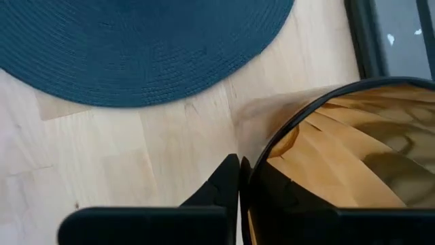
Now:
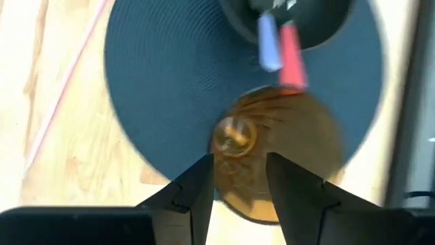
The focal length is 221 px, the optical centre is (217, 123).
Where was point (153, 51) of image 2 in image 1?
out of view
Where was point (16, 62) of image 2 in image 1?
out of view
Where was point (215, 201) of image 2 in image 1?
[144, 111]
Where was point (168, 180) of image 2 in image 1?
[76, 106]
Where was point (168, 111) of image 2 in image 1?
[41, 23]
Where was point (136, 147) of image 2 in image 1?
[17, 79]
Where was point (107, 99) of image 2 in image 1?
out of view
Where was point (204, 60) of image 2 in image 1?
out of view
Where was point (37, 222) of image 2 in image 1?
on the gripper
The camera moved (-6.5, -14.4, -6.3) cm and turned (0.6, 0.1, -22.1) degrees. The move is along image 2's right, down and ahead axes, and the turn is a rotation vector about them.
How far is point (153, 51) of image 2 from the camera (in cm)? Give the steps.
Same point in image 1: out of view, so can't triangulate
Estimated depth ≈ 28.1 cm
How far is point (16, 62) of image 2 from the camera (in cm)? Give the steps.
Same point in image 1: out of view, so can't triangulate
Estimated depth ≈ 26.6 cm
